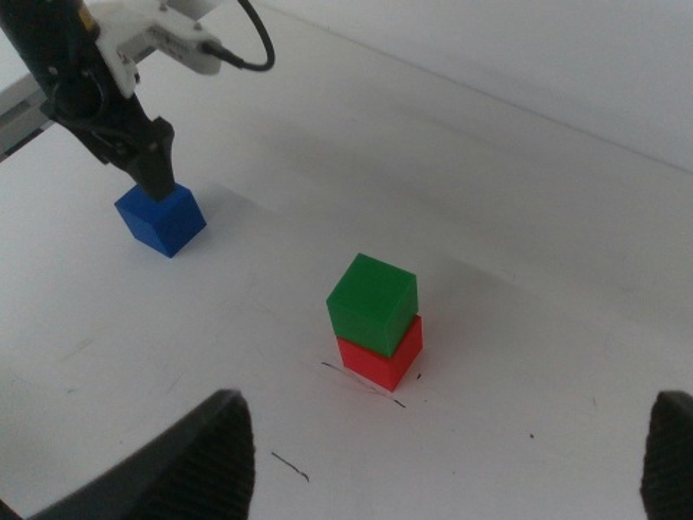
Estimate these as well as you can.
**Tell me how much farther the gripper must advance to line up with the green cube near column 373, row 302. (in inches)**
13 in

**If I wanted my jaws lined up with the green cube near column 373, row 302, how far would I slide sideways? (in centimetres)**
left 4 cm

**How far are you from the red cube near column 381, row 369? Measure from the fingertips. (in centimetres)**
40 cm

